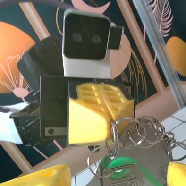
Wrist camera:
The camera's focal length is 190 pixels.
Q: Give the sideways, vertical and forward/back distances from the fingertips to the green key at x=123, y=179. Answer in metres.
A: 0.004m to the right, then 0.032m down, then 0.024m forward.
